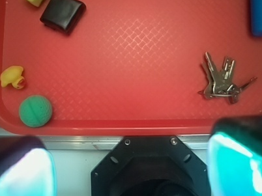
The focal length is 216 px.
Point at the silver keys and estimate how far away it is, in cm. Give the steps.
Pixel: (221, 79)
Edge pixels: (224, 97), (232, 58)
Size in the image = √((232 − 224)² + (97 − 58)²) = 40 px
Real size ≈ 5.6 cm
Depth = focal length × real size ÷ size in the image = 216 × 5.6 ÷ 40 = 30.2 cm
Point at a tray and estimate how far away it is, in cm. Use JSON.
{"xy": [131, 32], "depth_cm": 29.8}
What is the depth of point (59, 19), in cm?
28.0
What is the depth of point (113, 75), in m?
0.293
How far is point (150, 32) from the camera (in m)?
0.299
